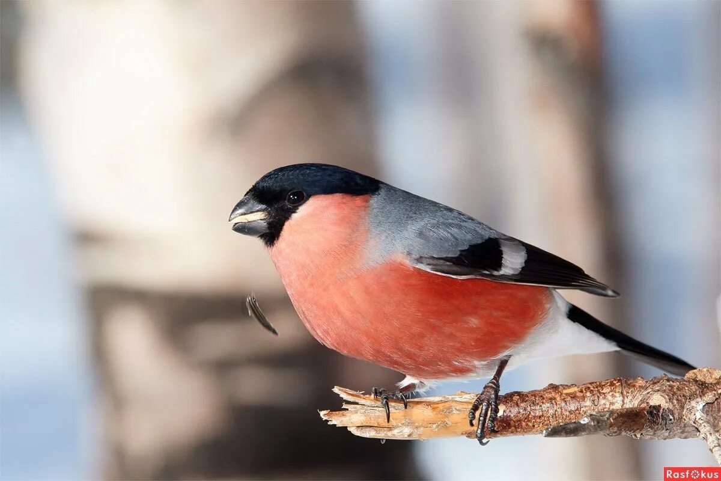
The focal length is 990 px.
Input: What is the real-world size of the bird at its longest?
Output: 15.0 cm
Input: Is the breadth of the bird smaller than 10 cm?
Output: yes
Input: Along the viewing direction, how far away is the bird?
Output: 30.4 cm
